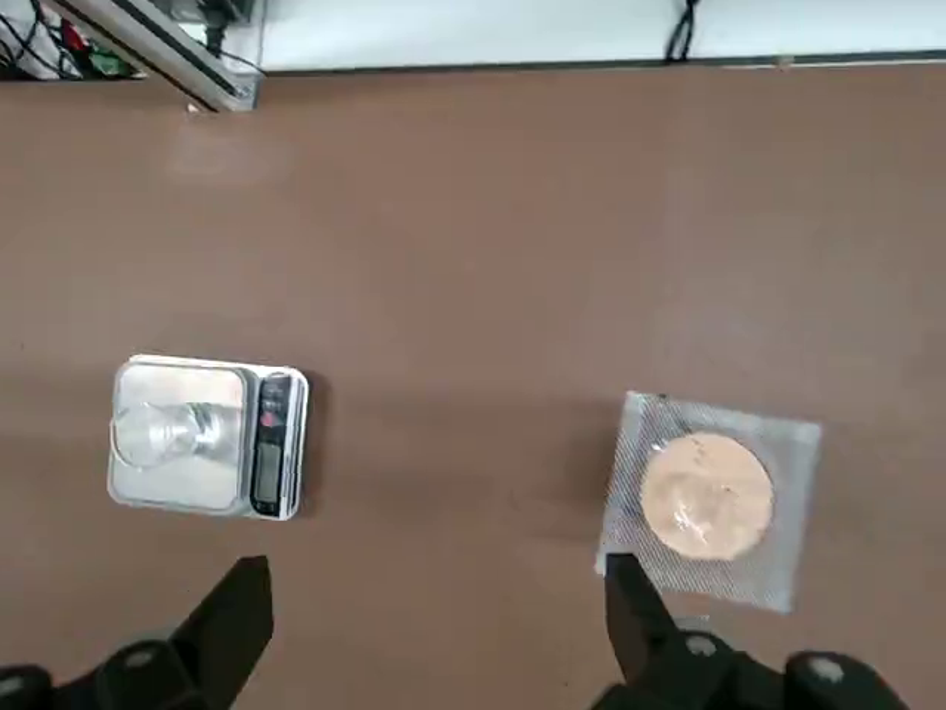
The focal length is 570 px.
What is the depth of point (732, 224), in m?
0.500
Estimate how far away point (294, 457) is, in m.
0.550
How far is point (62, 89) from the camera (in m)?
0.635
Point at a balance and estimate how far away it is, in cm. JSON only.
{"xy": [209, 432], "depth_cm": 55.3}
